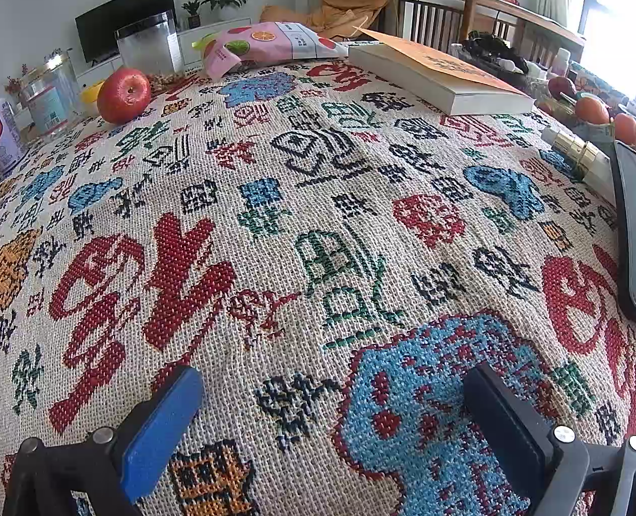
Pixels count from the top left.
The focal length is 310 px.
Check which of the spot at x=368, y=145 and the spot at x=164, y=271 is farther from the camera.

spot at x=368, y=145

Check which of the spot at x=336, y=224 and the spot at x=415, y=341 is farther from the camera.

spot at x=336, y=224

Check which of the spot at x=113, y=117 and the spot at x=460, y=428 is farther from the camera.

spot at x=113, y=117

